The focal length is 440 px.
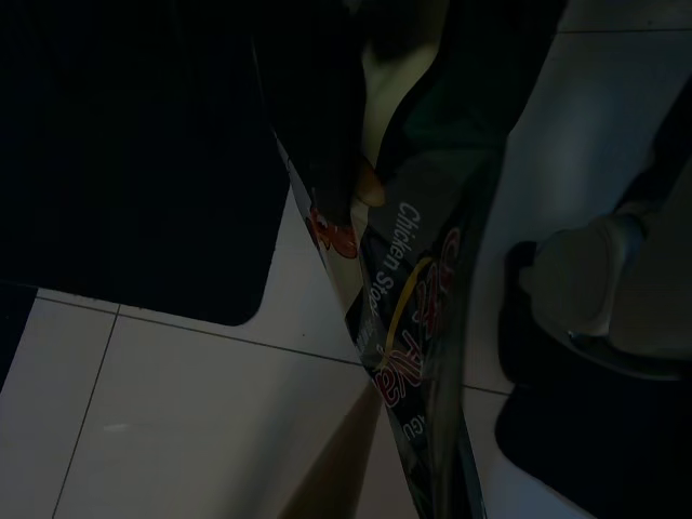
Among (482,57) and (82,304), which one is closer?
(482,57)

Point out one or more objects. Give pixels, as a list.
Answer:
- dark printed food packet (416, 325)

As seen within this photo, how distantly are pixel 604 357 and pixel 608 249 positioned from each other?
7.2 centimetres

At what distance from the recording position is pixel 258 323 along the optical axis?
635mm

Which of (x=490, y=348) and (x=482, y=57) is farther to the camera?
(x=490, y=348)

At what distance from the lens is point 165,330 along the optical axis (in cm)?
63.6

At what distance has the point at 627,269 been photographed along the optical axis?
0.232 m

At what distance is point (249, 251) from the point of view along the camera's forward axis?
65.0cm

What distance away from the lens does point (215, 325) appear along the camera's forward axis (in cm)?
63.7

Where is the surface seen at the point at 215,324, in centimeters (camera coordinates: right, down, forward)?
(-19.1, 10.3, 63.8)

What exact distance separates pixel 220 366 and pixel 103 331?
0.180m

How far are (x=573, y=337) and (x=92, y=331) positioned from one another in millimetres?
628

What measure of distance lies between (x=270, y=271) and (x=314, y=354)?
133mm

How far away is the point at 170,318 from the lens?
2.091 ft

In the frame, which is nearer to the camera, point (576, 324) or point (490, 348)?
point (576, 324)

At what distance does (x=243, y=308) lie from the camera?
25.32 inches

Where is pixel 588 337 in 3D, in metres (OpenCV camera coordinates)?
(0.157, 0.054, 0.282)

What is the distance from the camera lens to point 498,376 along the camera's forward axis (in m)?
0.578
